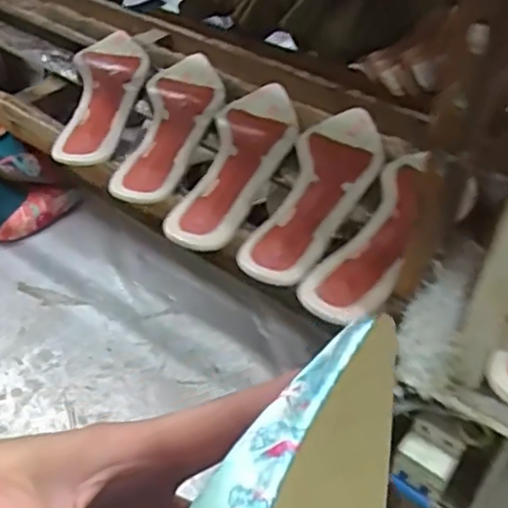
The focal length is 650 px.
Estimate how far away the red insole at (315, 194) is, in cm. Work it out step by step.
Endpoints: (367, 112), (256, 279)
Actual span ≈ 18.5 cm
Span in the image = √((367 − 256)² + (279 − 112)²) = 201 px
Depth = focal length × actual span ÷ span in the image = 650 × 18.5 ÷ 201 = 59.8 cm
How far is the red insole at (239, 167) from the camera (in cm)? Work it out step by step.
Endpoints: (283, 86), (183, 246)
Actual span ≈ 17.9 cm
Span in the image = √((283 − 183)² + (246 − 86)²) = 189 px
Depth = focal length × actual span ÷ span in the image = 650 × 17.9 ÷ 189 = 61.6 cm
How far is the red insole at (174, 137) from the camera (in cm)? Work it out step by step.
Endpoints: (205, 56), (123, 201)
Actual span ≈ 17.1 cm
Span in the image = √((205 − 123)² + (201 − 56)²) = 167 px
Depth = focal length × actual span ÷ span in the image = 650 × 17.1 ÷ 167 = 66.6 cm
